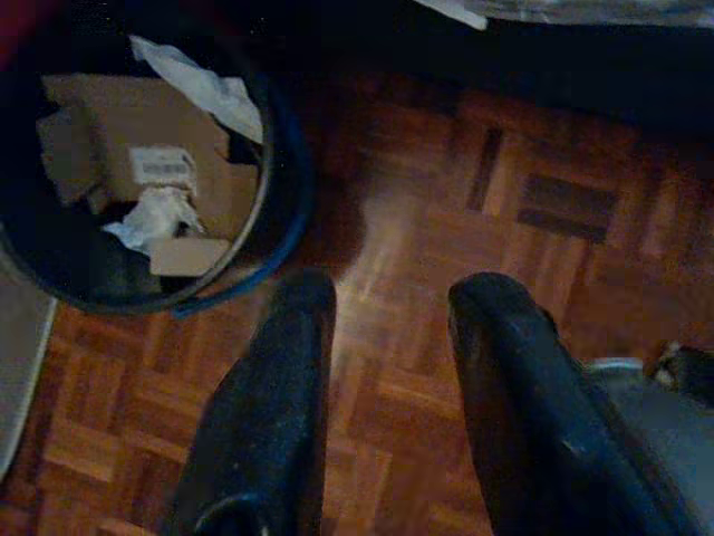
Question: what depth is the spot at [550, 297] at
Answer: about 60.7 cm

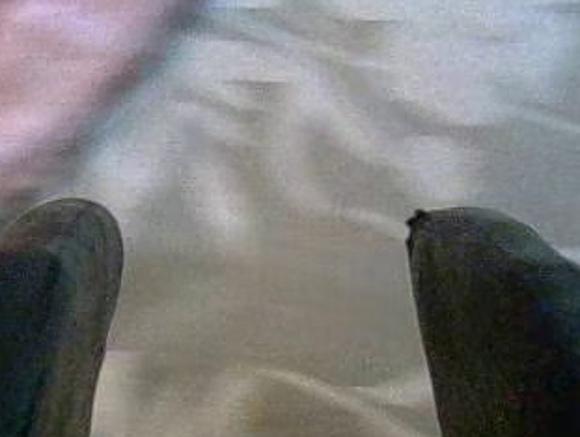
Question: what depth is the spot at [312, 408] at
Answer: about 24.7 cm

